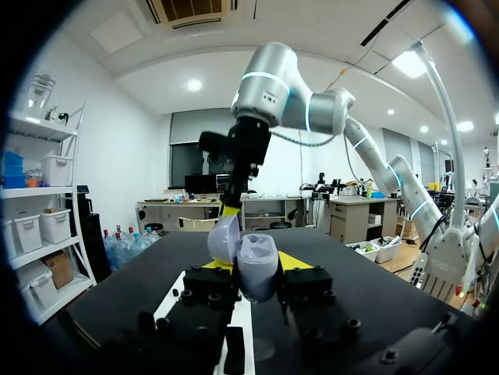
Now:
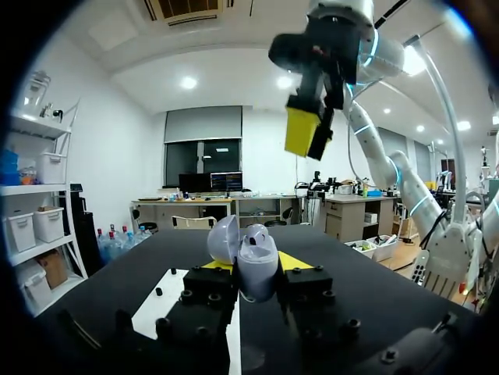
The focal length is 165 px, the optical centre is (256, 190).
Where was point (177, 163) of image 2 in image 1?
[183, 165]
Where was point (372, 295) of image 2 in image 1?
[371, 295]
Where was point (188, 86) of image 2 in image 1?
[192, 88]
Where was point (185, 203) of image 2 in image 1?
[190, 204]
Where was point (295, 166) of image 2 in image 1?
[300, 167]
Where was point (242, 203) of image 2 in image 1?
[248, 204]
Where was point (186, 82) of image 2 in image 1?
[190, 84]
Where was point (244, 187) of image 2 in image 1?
[249, 188]
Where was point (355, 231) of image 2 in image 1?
[359, 232]
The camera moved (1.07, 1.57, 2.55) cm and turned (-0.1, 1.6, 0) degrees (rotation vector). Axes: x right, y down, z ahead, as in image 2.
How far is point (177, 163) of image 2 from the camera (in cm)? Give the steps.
Match in image 1: (183, 165)
Lens distortion: too large to triangulate
Depth by eye ≈ 290.5 cm
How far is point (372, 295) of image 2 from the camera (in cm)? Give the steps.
Match in image 1: (371, 295)
Lens distortion: too large to triangulate
Depth by eye ≈ 18.5 cm
